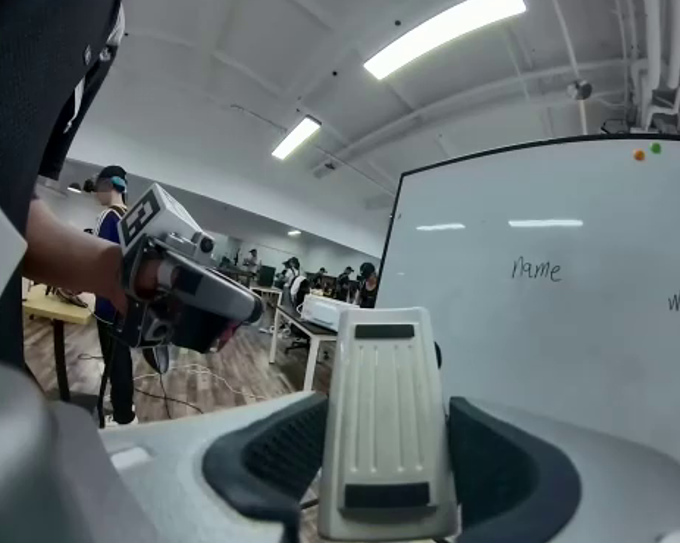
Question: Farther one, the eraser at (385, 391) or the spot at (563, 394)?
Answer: the spot at (563, 394)

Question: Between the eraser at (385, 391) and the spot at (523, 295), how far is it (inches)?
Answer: 22.1 in

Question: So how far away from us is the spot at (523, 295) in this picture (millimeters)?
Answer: 436 mm

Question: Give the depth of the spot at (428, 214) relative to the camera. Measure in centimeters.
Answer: 77.9 cm

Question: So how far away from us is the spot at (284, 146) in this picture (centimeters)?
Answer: 322.7 cm

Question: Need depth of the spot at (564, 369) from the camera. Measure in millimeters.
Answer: 308 mm

